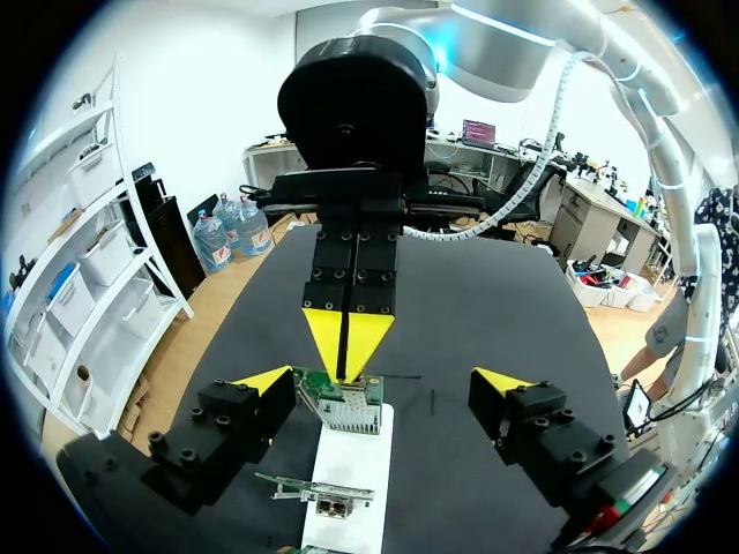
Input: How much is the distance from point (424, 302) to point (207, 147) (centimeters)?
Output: Close to 241.3 cm.
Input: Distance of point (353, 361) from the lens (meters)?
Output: That's 0.112 m.
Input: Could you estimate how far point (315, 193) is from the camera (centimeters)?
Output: 12.6 cm from the camera.
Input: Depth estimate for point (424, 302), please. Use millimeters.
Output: Maybe 396 mm.
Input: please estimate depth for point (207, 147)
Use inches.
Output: Depth: 61.3 in.
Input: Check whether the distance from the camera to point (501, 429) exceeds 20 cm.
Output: No.
